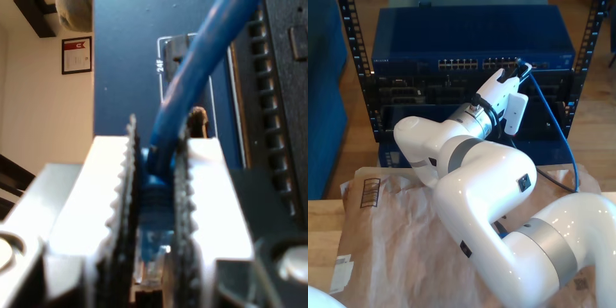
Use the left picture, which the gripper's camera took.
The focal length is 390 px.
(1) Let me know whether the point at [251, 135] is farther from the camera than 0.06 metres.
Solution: Yes.
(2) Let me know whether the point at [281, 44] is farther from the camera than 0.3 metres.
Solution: No.
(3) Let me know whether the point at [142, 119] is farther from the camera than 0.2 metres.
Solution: No.
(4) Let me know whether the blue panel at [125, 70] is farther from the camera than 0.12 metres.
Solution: Yes.
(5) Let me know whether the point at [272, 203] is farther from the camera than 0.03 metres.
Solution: Yes.
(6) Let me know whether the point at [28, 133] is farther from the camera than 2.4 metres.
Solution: Yes.
